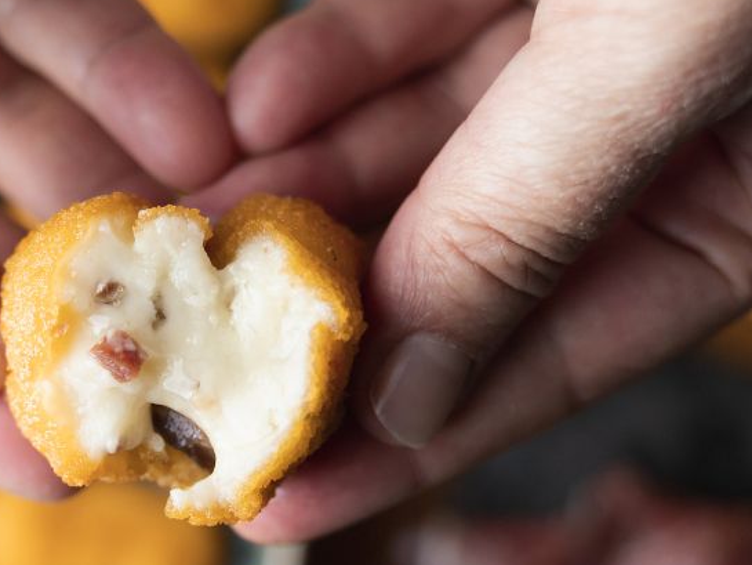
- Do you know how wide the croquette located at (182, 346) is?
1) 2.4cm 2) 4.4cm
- 2) 4.4cm
